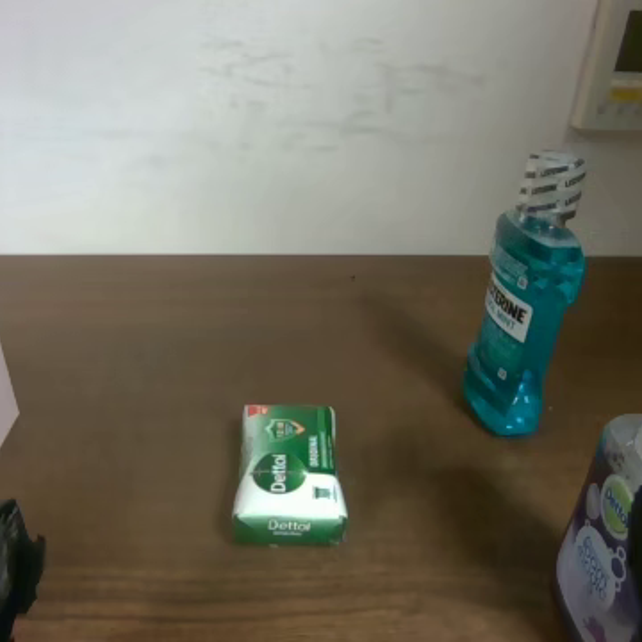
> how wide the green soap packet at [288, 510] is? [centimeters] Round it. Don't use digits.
five centimetres
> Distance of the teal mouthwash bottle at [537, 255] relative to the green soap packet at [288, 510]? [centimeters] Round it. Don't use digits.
twenty centimetres
